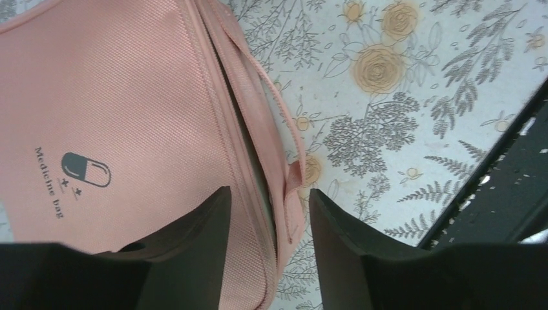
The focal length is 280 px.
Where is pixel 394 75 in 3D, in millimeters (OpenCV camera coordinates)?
(99, -69, 230)

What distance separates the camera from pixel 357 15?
234 mm

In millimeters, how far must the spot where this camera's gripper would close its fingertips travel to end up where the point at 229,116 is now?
50

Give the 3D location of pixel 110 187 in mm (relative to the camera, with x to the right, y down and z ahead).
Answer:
(-109, 20, 183)

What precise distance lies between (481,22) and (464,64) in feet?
0.107

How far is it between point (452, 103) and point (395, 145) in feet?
0.177

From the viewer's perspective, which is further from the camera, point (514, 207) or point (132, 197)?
point (514, 207)

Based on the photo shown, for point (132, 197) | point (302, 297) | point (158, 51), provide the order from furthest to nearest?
point (302, 297) > point (132, 197) > point (158, 51)

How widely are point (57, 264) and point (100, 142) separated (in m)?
0.171

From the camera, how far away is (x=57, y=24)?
0.590ft

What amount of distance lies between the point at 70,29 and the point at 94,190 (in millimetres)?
106

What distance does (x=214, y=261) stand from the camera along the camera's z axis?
0.341 feet

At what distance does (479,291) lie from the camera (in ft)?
0.102

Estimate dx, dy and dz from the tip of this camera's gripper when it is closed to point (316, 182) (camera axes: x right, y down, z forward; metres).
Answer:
(0.040, 0.004, 0.105)

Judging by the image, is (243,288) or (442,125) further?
(442,125)

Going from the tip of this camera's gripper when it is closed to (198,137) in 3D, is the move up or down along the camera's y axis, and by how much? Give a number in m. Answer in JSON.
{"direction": "up", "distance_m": 0.030}

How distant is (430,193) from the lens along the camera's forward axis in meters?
0.230

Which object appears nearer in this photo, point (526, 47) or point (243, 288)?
point (243, 288)

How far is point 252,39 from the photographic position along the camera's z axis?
0.259 meters

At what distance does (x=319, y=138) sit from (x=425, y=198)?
0.335 ft

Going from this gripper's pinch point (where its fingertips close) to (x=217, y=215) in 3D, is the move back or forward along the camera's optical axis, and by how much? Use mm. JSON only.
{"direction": "back", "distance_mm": 41}

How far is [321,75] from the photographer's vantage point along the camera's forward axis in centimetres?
24.6

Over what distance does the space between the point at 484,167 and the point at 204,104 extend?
218mm

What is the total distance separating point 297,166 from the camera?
0.836 ft

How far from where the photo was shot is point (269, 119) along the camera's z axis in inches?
9.14

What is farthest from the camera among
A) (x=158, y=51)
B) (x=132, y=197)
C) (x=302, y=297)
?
(x=302, y=297)

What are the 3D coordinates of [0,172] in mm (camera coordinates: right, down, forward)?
(-205, 11, 206)
